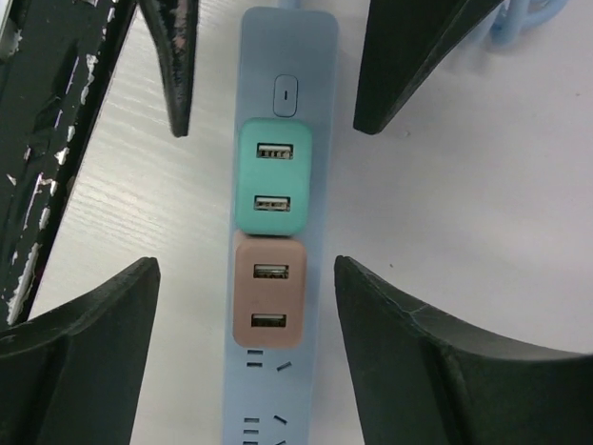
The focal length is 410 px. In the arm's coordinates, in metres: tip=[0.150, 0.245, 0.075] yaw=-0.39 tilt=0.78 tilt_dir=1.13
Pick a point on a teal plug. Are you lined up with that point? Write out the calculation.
Teal plug: pixel (275, 140)
Spot straight below the gripper: (244, 264)
Gap right in the picture ≈ 0.010 m
Gap up in the picture ≈ 0.043 m
Picture right, in the arm's axes = (cos(yaw), sin(yaw)) = (cos(-0.39), sin(-0.39)) = (0.925, -0.380)
Picture up, in the arm's axes = (-sin(yaw), cos(yaw)) = (0.380, 0.925)
Move = gap right × picture right + gap up × picture up = 0.010 × (0.925, -0.380) + 0.043 × (0.380, 0.925) = (0.026, 0.036) m
New position = tip + move = (0.150, 0.245) + (0.026, 0.036) = (0.176, 0.281) m
Length of the move = √(0.026² + 0.036²) = 0.044 m
Lined up (within 0.02 m)? 0.044 ≥ 0.02, so no
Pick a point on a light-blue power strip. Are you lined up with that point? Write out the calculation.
Light-blue power strip: pixel (288, 37)
Spot straight below the gripper: (244, 264)
Gap right in the picture ≈ 0.021 m
Gap up in the picture ≈ 0.092 m
Picture right, in the arm's axes = (cos(yaw), sin(yaw)) = (cos(-0.39), sin(-0.39)) = (0.925, -0.380)
Picture up, in the arm's axes = (-sin(yaw), cos(yaw)) = (0.380, 0.925)
Move = gap right × picture right + gap up × picture up = 0.021 × (0.925, -0.380) + 0.092 × (0.380, 0.925) = (0.054, 0.077) m
New position = tip + move = (0.150, 0.245) + (0.054, 0.077) = (0.204, 0.322) m
Length of the move = √(0.054² + 0.077²) = 0.094 m
Lined up (within 0.02 m)? 0.094 ≥ 0.02, so no
